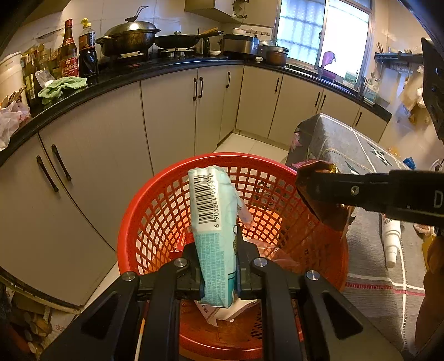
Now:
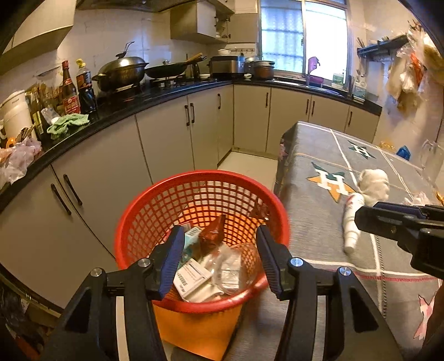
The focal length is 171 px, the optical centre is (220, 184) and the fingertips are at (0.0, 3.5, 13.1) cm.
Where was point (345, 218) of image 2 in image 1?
[385, 231]
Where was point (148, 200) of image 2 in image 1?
[162, 186]
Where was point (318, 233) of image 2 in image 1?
[365, 245]
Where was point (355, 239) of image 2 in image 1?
[396, 254]
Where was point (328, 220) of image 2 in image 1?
[370, 230]
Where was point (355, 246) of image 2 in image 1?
[395, 261]
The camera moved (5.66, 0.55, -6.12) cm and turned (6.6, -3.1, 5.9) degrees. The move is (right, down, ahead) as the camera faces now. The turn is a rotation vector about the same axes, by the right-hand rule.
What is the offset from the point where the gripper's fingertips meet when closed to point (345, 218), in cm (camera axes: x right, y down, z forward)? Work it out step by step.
Same point in image 1: (385, 231)
Lens distortion: too large to triangulate
Estimated depth ≈ 17.2 cm
Right of the camera ≈ 16.0 cm
Down from the camera ≈ 4.3 cm
Offset = (right, down, depth) - fingertips = (16.0, 4.3, 17.2) - (0.0, 3.5, 13.1) = (16.0, 0.8, 4.1) cm
Is that point where the fingertips would close? no
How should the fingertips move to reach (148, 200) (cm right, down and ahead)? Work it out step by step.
Same point in image 1: (162, 186)
Lens distortion: too large to triangulate
Estimated depth ≈ 23.6 cm
Right of the camera ≈ -10.8 cm
Down from the camera ≈ 2.3 cm
Offset = (right, down, depth) - fingertips = (-10.8, 2.3, 23.6) - (0.0, 3.5, 13.1) = (-10.8, -1.2, 10.5) cm
Is that point where the fingertips would close? no
